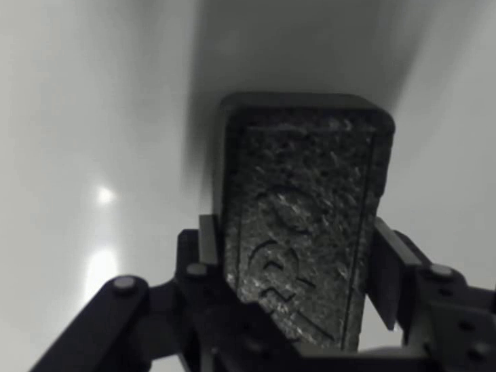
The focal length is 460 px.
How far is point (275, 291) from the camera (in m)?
0.15
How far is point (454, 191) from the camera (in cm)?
18.9
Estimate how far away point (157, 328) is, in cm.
11.7
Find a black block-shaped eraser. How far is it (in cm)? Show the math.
Position in the image: (302, 165)
Endpoints: (220, 205), (371, 231)
Size in pixels = √((371 − 220)² + (231 − 205)²) = 153 px
Real size ≈ 4.8 cm
Depth = focal length × real size / size in pixels = 460 × 4.8 / 153 = 14.4 cm
